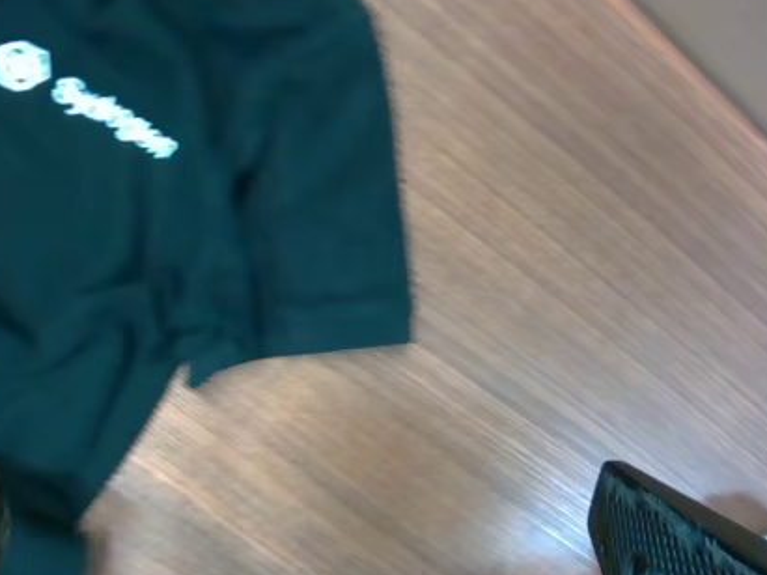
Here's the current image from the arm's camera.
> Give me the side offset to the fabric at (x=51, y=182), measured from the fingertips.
Something like 0.116 metres left.
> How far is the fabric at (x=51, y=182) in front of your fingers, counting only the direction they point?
Something like 0.199 metres.
